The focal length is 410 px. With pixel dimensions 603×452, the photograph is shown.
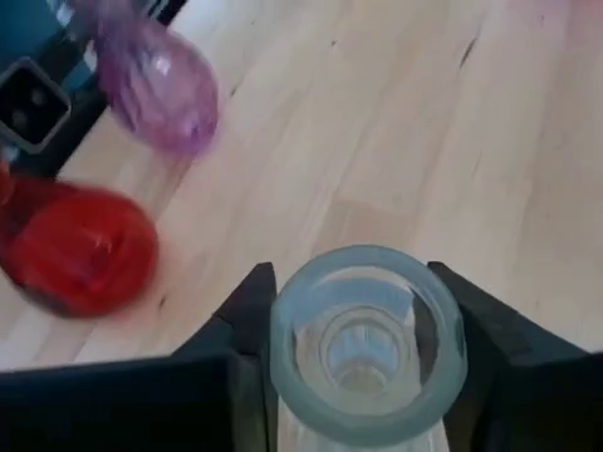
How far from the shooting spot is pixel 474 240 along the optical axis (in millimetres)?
201

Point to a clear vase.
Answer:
(364, 333)

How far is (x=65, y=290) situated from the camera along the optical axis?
7.25 inches

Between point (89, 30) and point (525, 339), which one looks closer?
point (525, 339)

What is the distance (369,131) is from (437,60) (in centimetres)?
6.9

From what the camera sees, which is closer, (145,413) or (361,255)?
(145,413)

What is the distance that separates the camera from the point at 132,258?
0.201m

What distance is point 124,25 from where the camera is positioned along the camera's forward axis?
0.195 m

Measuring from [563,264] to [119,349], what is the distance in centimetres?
22.2

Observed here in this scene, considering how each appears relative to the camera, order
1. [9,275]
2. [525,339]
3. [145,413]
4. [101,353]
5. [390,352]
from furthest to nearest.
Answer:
[101,353] → [9,275] → [390,352] → [525,339] → [145,413]

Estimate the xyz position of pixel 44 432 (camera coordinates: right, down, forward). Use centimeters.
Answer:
(-2.3, 1.9, 3.7)

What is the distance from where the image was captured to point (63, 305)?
19.0cm

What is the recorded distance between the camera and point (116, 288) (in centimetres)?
19.6

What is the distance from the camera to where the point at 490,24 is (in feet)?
0.864

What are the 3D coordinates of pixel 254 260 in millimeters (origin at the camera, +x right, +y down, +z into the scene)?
(-25, 18, 219)

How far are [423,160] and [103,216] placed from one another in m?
0.169

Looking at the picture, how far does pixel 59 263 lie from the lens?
0.178 meters

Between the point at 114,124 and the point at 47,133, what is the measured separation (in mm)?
42
